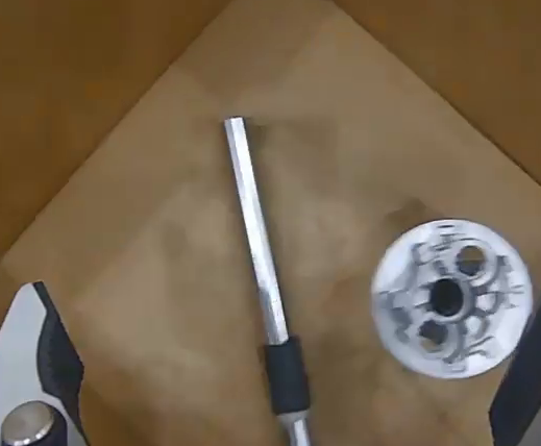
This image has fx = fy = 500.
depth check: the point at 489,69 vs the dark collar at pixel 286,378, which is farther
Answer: the dark collar at pixel 286,378
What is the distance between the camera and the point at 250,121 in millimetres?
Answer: 252 mm
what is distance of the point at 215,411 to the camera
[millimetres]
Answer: 243 mm
